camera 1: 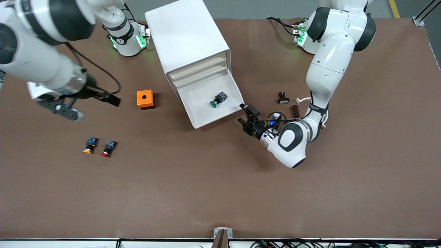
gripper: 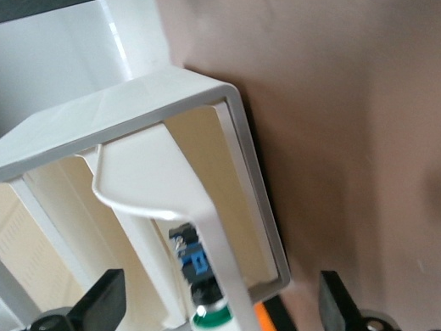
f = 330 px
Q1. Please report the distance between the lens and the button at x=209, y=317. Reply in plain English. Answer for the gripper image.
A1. That's 24.4 cm.

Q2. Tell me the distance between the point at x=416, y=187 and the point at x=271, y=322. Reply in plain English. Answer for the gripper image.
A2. I'd say 48.1 cm.

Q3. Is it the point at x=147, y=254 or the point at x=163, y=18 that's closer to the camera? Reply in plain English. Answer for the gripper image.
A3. The point at x=147, y=254.

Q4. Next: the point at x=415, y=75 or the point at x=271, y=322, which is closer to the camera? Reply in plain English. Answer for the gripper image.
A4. It looks like the point at x=415, y=75 is nearer.

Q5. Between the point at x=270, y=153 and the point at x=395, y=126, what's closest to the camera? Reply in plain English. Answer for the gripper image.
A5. The point at x=395, y=126 sits closer.

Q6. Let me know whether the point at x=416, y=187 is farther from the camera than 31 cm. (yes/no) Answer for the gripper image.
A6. No

